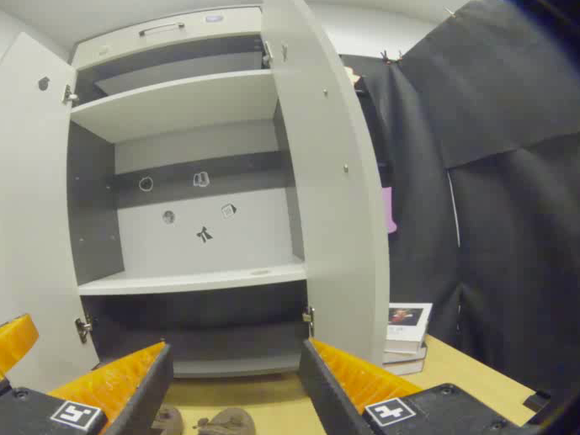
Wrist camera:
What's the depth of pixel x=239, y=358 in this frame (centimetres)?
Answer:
43.8
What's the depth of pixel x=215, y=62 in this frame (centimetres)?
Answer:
60.6
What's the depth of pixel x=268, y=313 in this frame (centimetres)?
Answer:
65.8
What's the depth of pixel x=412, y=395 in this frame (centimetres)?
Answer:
7.3
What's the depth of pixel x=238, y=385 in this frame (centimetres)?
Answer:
47.8
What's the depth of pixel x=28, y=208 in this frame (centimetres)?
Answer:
27.8
